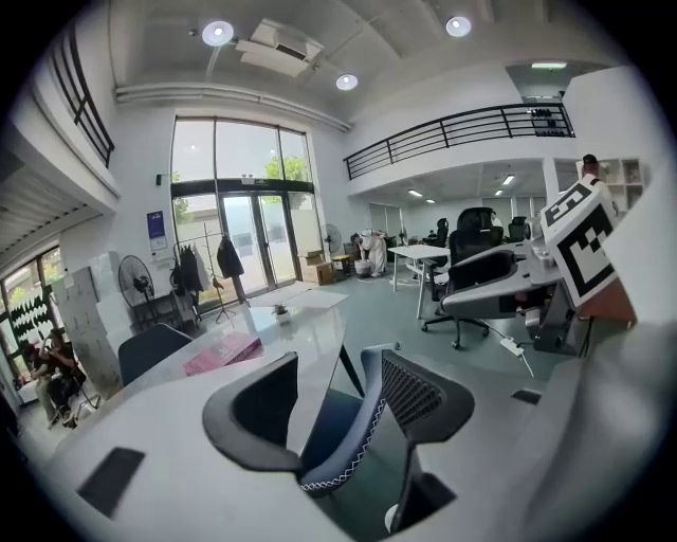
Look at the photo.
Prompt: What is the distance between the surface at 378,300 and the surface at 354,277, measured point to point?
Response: ~1.54 m

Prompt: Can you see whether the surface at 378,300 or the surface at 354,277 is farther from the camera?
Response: The surface at 354,277 is further.

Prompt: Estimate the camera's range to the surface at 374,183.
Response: I'd estimate 4.28 m.

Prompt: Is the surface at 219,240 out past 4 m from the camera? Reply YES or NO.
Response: NO

